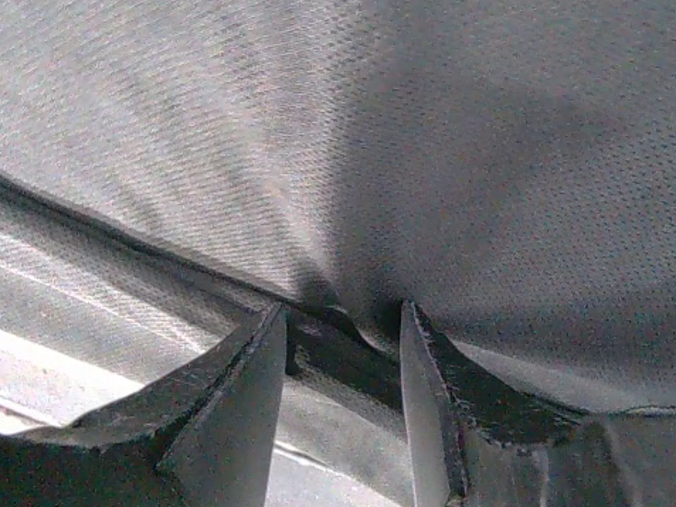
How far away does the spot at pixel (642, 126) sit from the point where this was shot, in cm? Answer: Close to 9.0 cm.
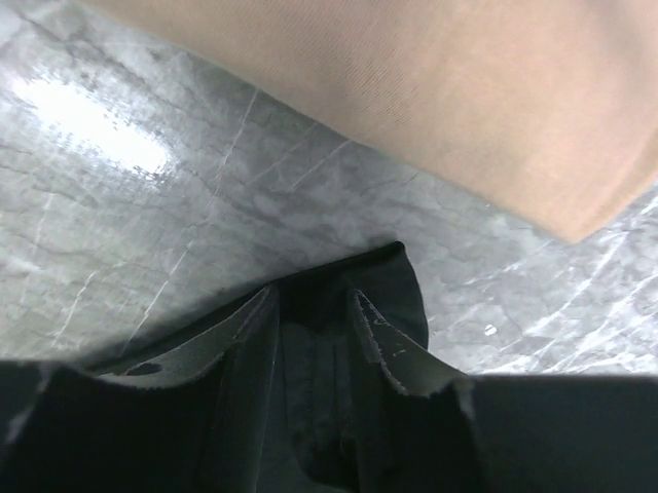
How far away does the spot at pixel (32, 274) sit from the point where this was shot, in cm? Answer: Close to 13.4 cm.
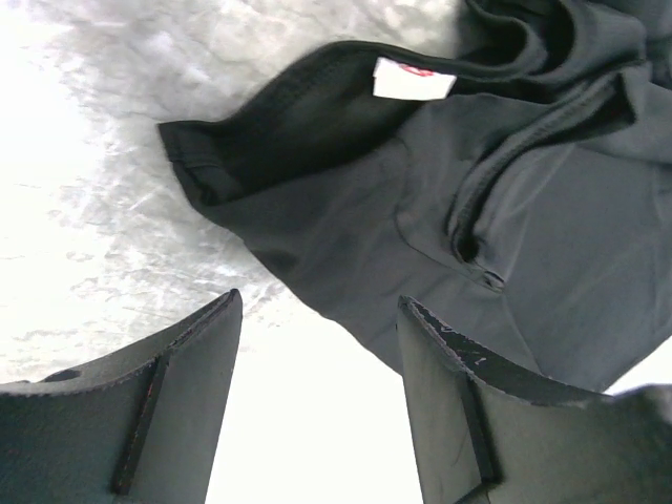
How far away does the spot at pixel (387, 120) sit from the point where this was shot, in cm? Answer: Close to 18.7 cm.
